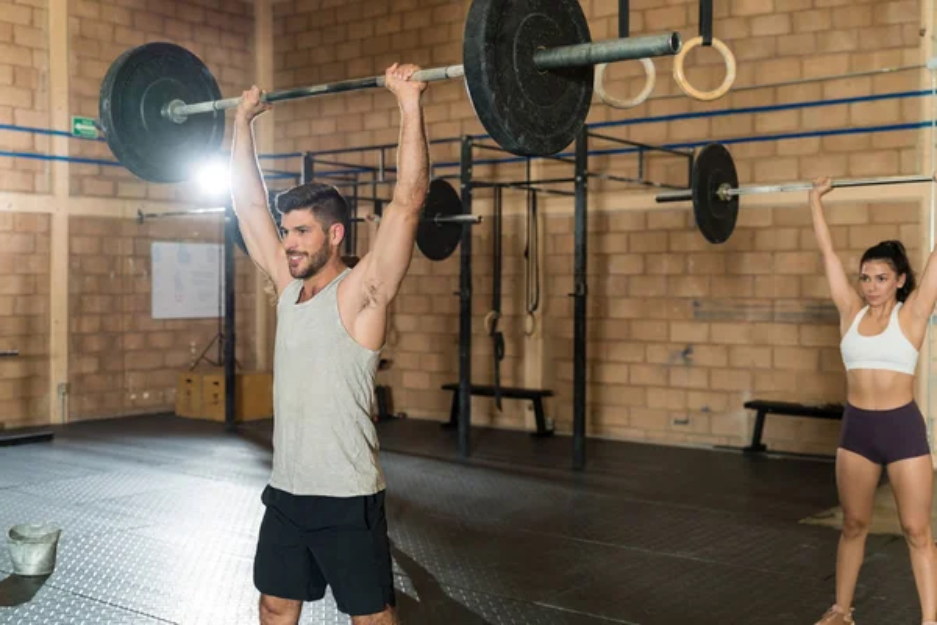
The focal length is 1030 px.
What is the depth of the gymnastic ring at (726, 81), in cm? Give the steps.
Opposite edges: (699, 36), (699, 101)
True size ~ 25.7 cm
Apparent size = 101 - 36 = 65 px
Depth = focal length * true size / apparent size = 1030 * 25.7 / 65 = 407.2 cm
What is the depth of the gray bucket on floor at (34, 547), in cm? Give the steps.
Opposite edges: (34, 523), (34, 577)
True size ~ 18.9 cm
Apparent size = 577 - 523 = 54 px
Depth = focal length * true size / apparent size = 1030 * 18.9 / 54 = 360.5 cm
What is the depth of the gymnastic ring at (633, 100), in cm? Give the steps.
Opposite edges: (594, 83), (654, 83)
True size ~ 25.0 cm
Apparent size = 654 - 594 = 60 px
Depth = focal length * true size / apparent size = 1030 * 25.0 / 60 = 429.2 cm
